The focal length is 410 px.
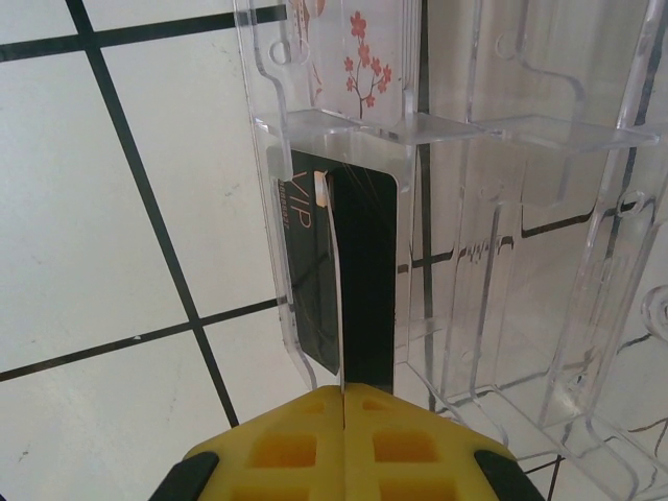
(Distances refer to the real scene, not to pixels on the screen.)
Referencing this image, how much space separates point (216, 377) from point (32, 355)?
67mm

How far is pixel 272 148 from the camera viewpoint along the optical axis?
0.441 ft

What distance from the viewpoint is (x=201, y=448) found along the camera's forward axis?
0.065m

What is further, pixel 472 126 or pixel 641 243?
pixel 641 243

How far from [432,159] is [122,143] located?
0.350 ft

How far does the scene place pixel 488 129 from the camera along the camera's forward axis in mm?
158

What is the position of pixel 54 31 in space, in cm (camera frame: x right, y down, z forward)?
(-7.4, -5.9, 10.9)

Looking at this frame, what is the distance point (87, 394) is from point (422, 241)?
14.8 centimetres

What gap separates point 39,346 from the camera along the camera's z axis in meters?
0.147

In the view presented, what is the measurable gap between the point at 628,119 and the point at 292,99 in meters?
0.146

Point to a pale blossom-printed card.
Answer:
[355, 63]

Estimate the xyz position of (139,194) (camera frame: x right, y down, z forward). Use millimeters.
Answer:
(-63, -20, 133)

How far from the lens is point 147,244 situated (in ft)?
0.464

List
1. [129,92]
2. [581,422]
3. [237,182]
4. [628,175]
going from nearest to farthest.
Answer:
[129,92]
[237,182]
[628,175]
[581,422]

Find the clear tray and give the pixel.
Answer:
[501,260]

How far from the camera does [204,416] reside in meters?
0.184

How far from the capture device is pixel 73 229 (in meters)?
0.132

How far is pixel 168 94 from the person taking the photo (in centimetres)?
12.2

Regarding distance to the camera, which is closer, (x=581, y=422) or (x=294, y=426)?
(x=294, y=426)

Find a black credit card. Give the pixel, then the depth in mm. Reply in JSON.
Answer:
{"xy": [365, 271], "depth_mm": 85}
